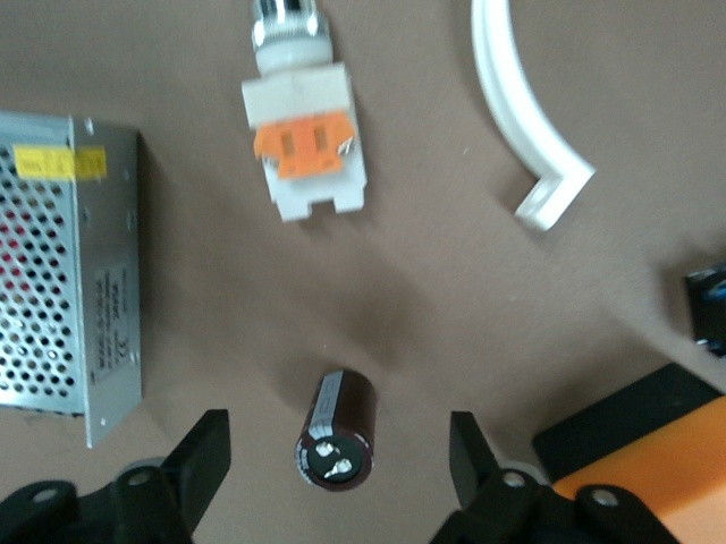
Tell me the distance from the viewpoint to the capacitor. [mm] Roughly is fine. 159 millimetres
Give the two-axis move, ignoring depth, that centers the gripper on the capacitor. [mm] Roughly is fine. 1 millimetre to the left / 8 millimetres up
